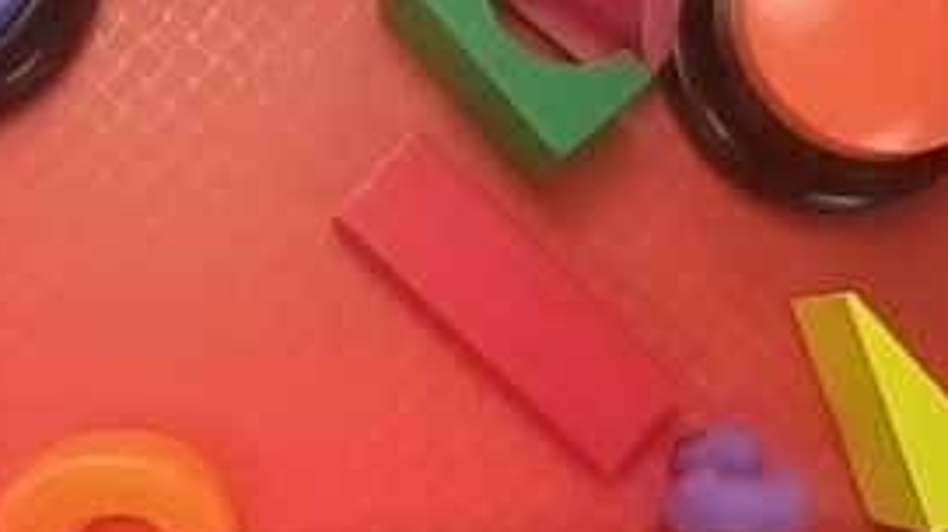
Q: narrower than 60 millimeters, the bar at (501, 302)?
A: Yes
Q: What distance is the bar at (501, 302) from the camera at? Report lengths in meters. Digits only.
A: 0.281
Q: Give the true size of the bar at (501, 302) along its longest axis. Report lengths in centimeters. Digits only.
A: 9.4
